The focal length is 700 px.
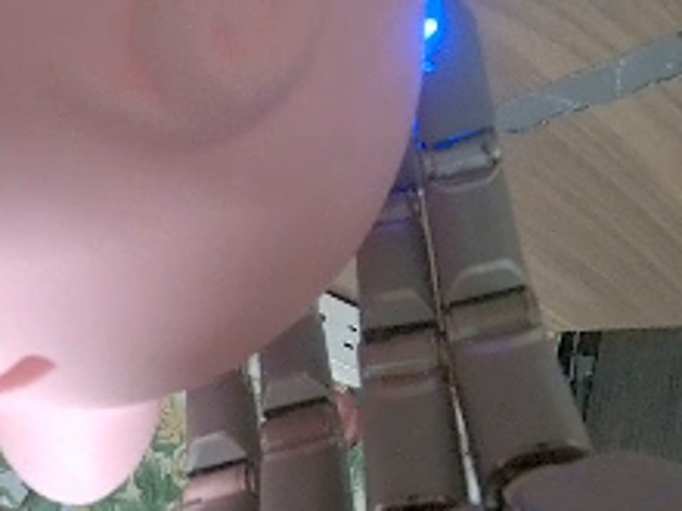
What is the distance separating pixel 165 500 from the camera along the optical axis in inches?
19.08

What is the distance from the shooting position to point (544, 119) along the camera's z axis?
0.882 ft

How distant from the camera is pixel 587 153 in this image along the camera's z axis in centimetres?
28.1

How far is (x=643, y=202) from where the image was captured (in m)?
0.307

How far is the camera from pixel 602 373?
1788 millimetres

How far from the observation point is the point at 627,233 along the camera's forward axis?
0.332m
